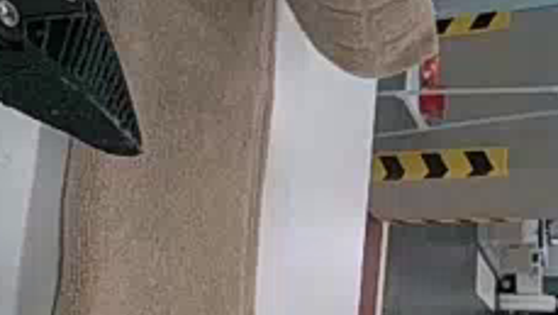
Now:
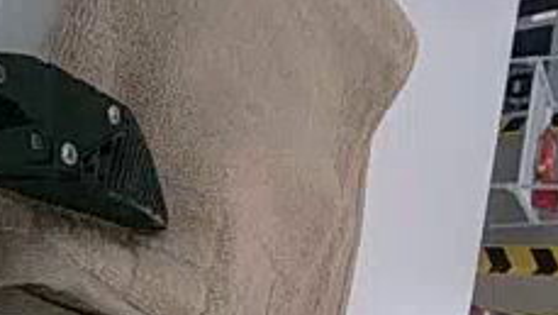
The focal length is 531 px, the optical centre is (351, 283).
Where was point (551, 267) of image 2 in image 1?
[441, 170]
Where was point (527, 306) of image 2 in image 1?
[422, 211]
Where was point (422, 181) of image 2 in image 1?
[323, 59]
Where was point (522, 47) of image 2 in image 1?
out of view
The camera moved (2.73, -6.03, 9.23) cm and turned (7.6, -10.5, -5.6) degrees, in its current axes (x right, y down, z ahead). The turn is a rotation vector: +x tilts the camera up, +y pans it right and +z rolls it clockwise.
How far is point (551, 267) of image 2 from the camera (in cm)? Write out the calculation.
Same point in image 1: (441, 170)
Lens distortion: small
Without the rotation = (441, 170) rotated by (-7.6, 10.5, 5.6) degrees = (551, 253)
Shift in y = 253 - 267 = -14 px
Pixels from centre = 253 - 283 = -30 px
Depth = (focal length * move down - pixels from centre * move ahead) / shift = (531 * (-6.03) - (-30) * 9.23) / (-14) = (-3201.93 - (-276.9)) / (-14) = -2925.03 / (-14) = 208.9 cm
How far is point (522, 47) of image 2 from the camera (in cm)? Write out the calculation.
Same point in image 1: out of view, so can't triangulate
Depth ≈ 248.4 cm
